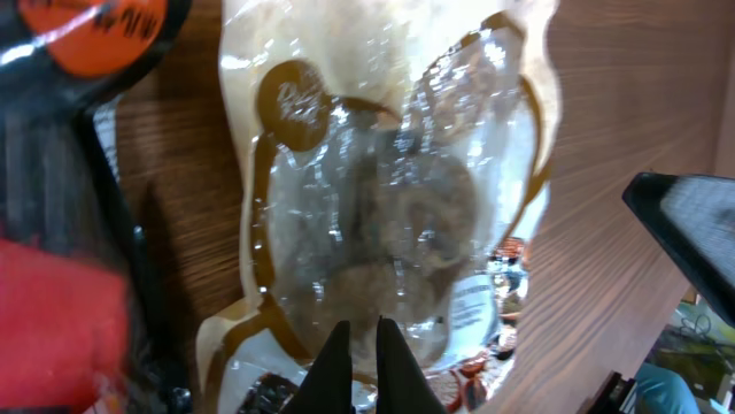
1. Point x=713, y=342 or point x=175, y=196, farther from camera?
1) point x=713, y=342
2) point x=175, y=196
1)
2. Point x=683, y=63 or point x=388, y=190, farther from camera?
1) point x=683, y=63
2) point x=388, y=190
1)
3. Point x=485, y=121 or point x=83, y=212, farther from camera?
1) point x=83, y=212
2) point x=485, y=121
2)
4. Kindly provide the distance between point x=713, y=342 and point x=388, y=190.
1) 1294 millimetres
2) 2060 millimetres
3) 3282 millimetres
2)
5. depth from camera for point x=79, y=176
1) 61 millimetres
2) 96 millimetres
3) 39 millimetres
1)
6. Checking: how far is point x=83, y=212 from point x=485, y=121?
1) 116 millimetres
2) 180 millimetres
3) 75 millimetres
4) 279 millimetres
1)
